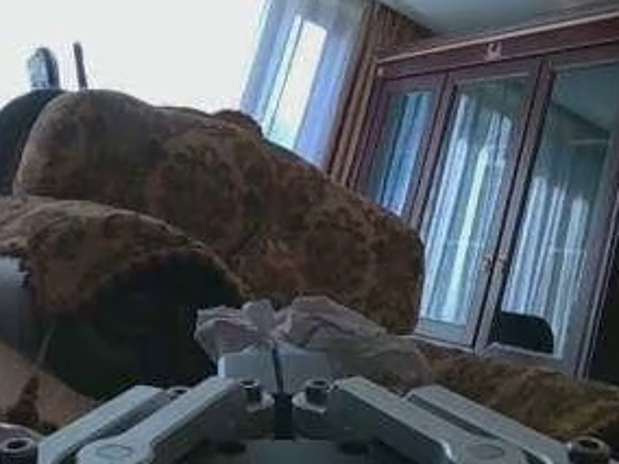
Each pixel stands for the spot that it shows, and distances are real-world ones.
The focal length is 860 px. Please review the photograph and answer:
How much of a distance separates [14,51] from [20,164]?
1.94m

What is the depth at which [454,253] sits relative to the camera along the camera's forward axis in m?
3.42

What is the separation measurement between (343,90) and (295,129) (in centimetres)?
31.6

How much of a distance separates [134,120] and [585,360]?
1.75 meters

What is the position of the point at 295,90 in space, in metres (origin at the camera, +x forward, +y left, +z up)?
(4.102, 0.074, 0.687)

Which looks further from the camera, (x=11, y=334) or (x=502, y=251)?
(x=502, y=251)

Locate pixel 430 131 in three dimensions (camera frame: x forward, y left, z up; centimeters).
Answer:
(367.4, -50.7, 43.1)

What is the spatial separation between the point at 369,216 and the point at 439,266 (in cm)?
156.4

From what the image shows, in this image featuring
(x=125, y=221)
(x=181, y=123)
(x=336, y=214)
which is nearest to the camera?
(x=125, y=221)

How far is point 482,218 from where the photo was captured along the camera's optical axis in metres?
3.35

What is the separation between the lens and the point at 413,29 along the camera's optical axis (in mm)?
4361

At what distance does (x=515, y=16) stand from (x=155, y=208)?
2.74 m

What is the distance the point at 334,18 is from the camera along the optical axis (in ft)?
13.84

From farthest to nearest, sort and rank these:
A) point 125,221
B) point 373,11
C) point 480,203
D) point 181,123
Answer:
point 373,11
point 480,203
point 181,123
point 125,221

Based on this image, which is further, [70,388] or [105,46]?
[105,46]

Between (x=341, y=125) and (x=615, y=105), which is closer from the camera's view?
(x=615, y=105)

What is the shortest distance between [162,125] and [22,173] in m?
0.29

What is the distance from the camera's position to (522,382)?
1.59 metres

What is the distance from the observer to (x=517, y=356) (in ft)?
9.69

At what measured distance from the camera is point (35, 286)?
0.90m

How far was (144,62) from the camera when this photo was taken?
369.8cm

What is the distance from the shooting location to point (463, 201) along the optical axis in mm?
3465

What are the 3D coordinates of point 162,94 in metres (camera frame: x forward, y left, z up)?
(3.732, 0.658, 0.613)
